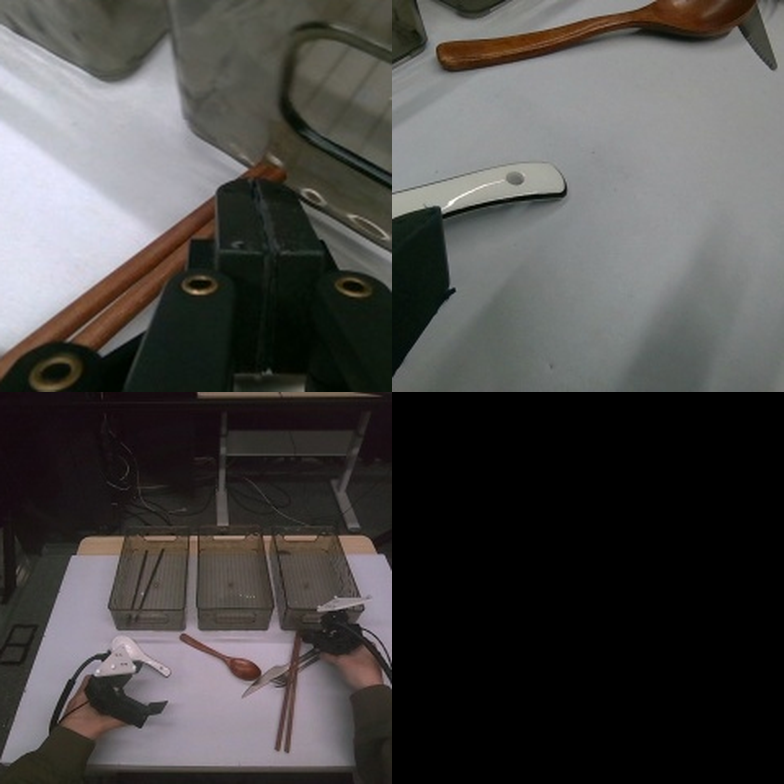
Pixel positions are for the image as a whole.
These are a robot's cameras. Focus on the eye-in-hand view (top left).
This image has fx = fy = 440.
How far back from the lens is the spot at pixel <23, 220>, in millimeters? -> 127 mm
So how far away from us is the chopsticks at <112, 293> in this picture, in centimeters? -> 9.3 cm
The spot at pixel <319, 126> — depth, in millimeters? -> 92 mm
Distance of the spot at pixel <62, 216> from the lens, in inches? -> 5.0 in
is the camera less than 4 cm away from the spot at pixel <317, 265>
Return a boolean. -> false
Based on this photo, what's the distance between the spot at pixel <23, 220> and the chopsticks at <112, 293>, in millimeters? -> 49 mm
